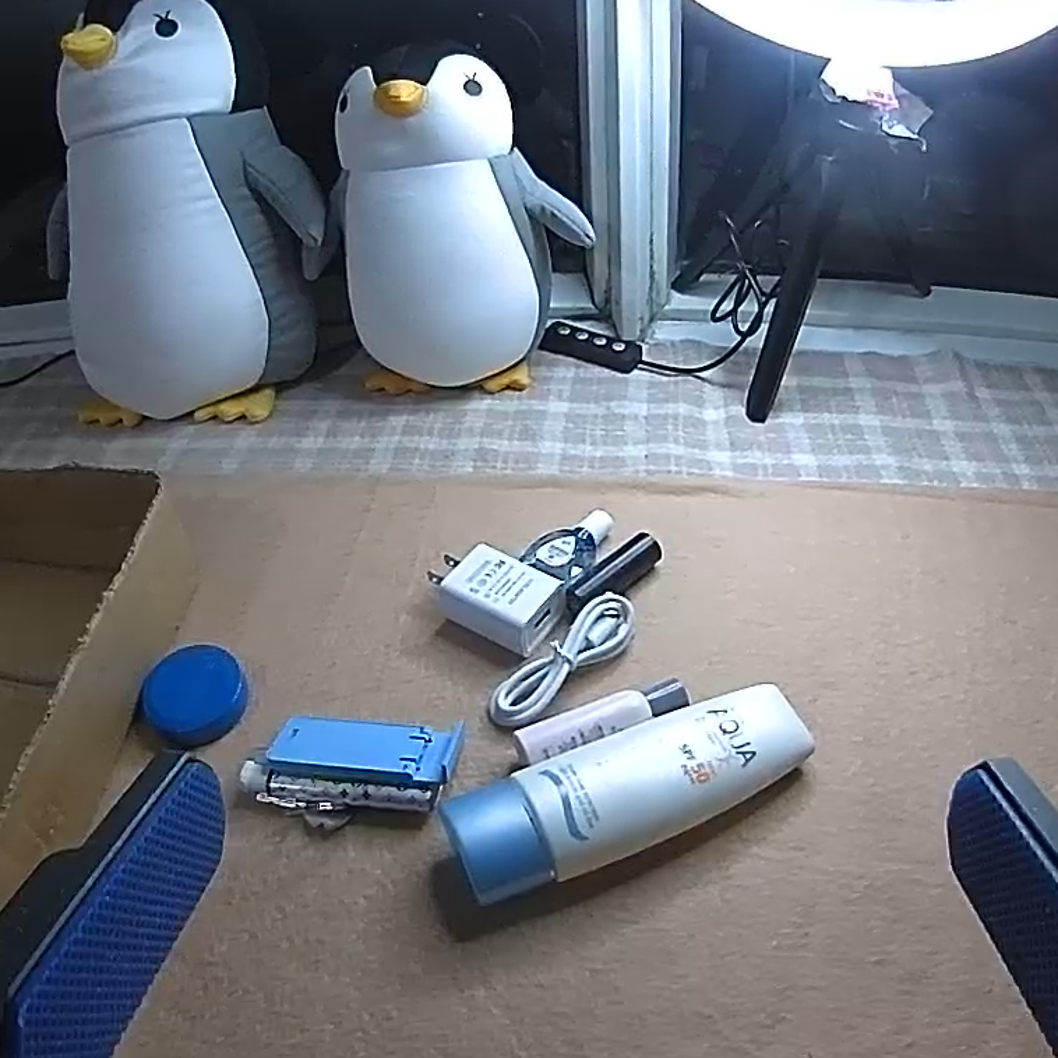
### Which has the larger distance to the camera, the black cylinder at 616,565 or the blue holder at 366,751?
the black cylinder

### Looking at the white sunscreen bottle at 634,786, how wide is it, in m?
approximately 0.044 m

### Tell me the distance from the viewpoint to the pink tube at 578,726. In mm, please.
approximately 328 mm

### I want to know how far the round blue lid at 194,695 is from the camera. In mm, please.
approximately 348 mm

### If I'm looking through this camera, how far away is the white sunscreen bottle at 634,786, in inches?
approximately 11.7 in

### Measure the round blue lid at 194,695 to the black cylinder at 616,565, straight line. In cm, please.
approximately 20.1 cm

